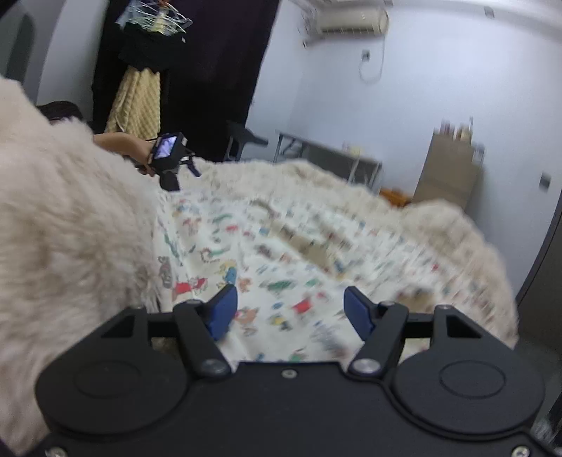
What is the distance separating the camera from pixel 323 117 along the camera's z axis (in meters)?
2.603

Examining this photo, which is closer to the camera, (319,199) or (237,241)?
(237,241)

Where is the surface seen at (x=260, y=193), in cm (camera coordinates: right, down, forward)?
(-11.2, -13.3, 96.8)

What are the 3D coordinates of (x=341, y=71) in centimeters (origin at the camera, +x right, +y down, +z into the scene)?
(54.3, -167.8, 238.3)

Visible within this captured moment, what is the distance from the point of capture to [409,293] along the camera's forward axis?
0.794 feet

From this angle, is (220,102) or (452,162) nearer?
(452,162)

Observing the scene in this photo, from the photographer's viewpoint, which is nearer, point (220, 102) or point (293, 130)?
point (220, 102)

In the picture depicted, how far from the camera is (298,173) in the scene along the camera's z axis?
1540 millimetres

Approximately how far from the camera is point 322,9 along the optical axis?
88.28 inches

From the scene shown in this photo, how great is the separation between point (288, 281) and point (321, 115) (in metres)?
2.736

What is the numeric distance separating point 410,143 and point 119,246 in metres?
2.306

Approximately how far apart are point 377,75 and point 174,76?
1.857 m

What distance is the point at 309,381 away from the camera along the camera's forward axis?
2.11 inches

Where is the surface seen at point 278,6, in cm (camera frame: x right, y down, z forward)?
(-12.5, -235.5, 201.2)

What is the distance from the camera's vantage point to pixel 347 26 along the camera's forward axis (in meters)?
2.086

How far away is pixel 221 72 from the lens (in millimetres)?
2042

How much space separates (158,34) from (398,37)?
2.122m

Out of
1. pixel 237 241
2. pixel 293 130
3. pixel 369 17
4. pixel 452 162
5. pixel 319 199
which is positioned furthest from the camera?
pixel 293 130

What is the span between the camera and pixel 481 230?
1607mm

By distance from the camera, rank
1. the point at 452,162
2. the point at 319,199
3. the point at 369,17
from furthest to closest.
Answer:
the point at 369,17 > the point at 452,162 > the point at 319,199

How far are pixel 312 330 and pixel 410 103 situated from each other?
2.355 m

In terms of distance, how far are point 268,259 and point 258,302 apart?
0.065m

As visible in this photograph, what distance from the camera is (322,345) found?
0.163m
